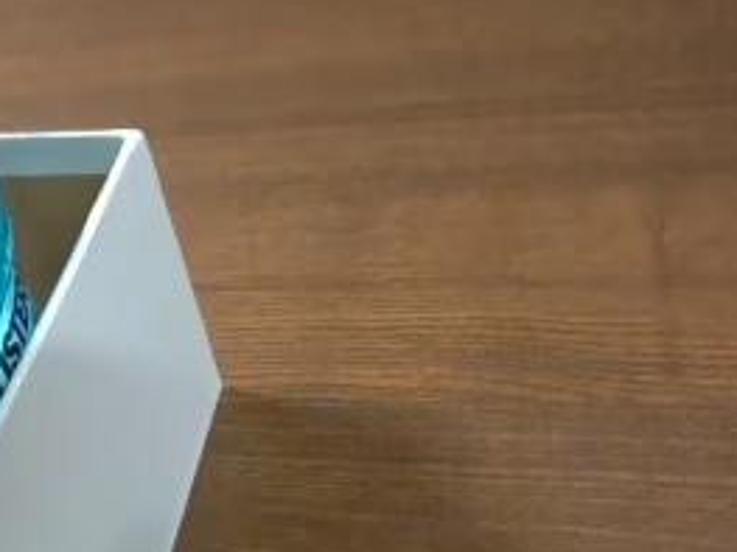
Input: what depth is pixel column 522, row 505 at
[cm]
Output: Approx. 25.9 centimeters
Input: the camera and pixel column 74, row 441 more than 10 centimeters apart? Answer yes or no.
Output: Yes
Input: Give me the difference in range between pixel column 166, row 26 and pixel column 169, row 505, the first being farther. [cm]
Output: Approx. 23.6 centimeters
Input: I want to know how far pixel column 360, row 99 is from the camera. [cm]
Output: Approx. 41.4 centimeters
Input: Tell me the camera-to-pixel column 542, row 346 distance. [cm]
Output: Approx. 30.1 centimeters
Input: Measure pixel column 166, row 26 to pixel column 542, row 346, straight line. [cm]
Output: Approx. 29.3 centimeters
